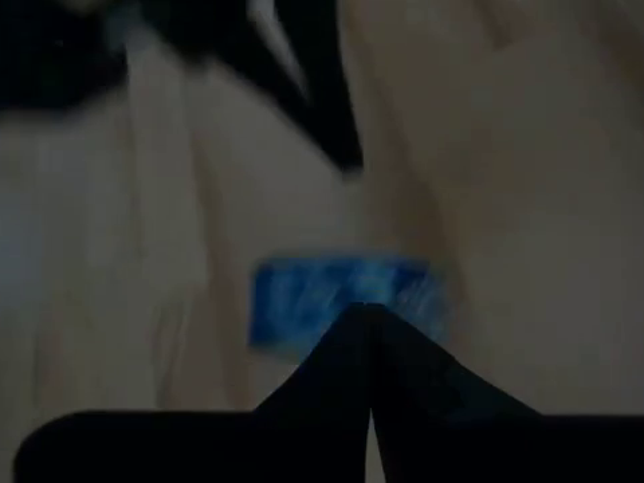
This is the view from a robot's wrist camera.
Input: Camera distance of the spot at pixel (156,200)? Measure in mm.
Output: Close to 304 millimetres.
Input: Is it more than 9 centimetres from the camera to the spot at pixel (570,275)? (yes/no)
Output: Yes.
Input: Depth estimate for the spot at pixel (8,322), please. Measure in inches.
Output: Its depth is about 12.2 inches.
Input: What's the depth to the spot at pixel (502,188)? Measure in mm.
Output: I'd say 232 millimetres.
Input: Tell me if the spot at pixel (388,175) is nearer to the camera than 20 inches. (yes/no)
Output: Yes.
